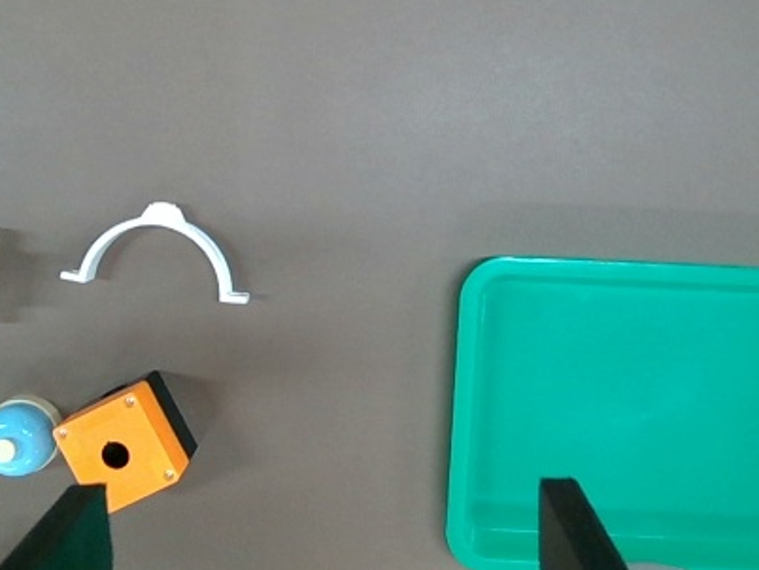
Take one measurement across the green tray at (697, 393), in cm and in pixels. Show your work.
True size ≈ 24.9 cm
Edges: (655, 561), (669, 265)
Apparent size = √((669 − 655)² + (561 − 265)²) = 296 px
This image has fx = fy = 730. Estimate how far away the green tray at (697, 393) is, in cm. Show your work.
Depth = focal length × true size ÷ apparent size = 730 × 24.9 ÷ 296 = 61.4 cm
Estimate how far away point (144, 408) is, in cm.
54.9
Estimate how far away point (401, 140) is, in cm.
58.8
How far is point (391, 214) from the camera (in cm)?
59.3
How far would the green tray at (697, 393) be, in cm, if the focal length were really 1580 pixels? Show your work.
Depth = focal length × true size ÷ apparent size = 1580 × 24.9 ÷ 296 = 132.9 cm
